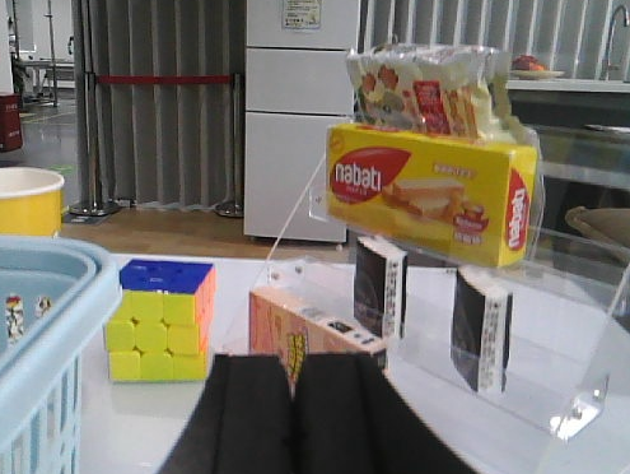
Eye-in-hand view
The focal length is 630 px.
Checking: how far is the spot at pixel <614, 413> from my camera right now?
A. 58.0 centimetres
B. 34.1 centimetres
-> A. 58.0 centimetres
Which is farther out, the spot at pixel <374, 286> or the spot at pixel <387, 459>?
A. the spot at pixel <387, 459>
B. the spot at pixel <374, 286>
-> B. the spot at pixel <374, 286>
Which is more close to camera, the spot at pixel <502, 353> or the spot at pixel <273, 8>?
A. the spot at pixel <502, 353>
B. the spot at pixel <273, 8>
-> A. the spot at pixel <502, 353>
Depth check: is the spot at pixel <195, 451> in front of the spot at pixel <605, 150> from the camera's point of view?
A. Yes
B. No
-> A. Yes
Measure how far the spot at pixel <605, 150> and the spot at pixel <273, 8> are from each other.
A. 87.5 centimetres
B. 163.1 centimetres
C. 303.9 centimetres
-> C. 303.9 centimetres
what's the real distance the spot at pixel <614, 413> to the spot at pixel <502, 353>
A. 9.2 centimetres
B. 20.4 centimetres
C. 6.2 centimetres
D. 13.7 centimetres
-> B. 20.4 centimetres
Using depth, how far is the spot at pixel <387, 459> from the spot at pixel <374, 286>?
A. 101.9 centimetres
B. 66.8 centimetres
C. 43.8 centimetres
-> C. 43.8 centimetres
